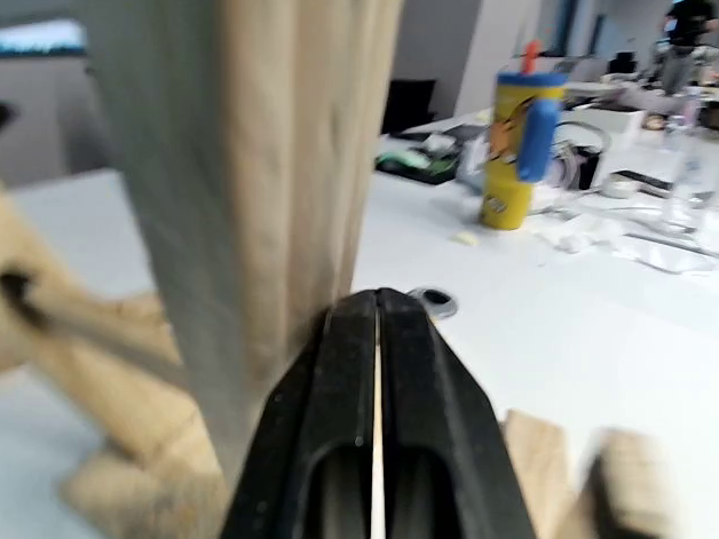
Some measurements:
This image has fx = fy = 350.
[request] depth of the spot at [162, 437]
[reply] 7.9 inches
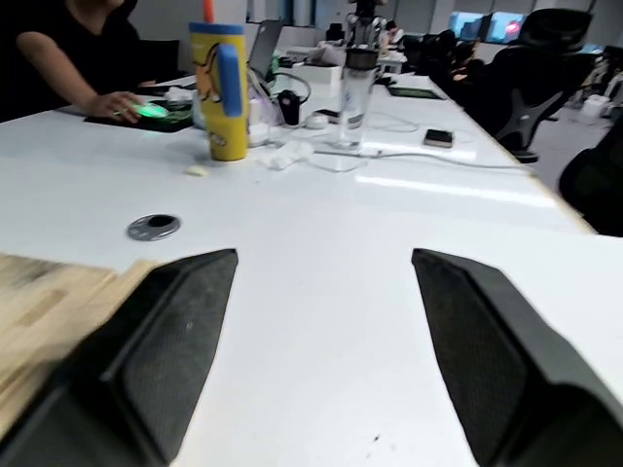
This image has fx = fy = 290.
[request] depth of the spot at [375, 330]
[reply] 10.6 inches
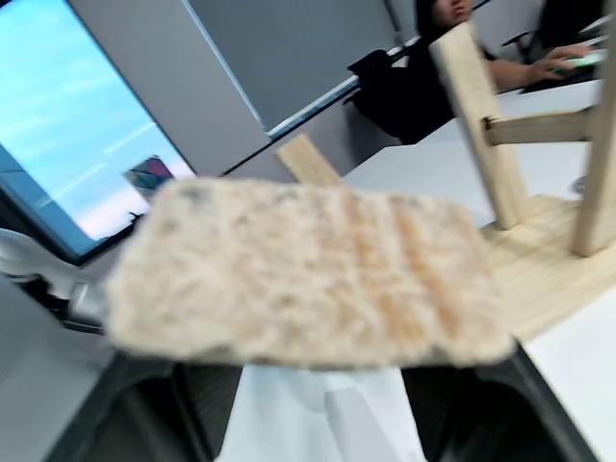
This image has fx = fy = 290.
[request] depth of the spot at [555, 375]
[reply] 8.5 inches
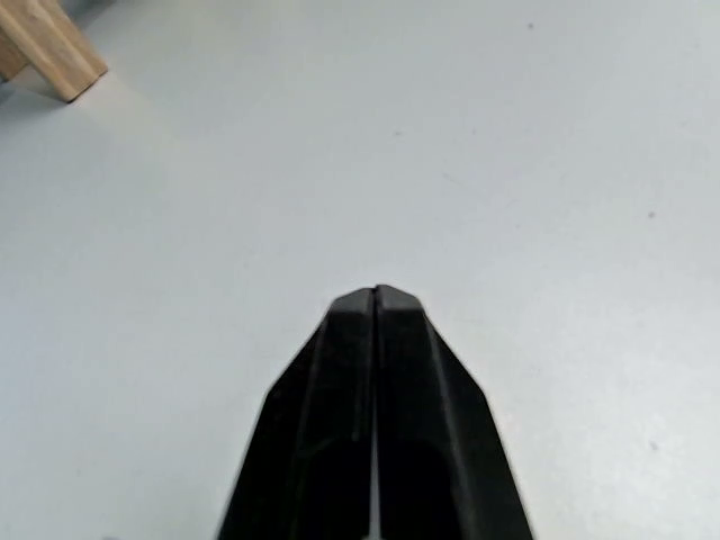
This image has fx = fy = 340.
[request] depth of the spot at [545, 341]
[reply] 3.5 inches
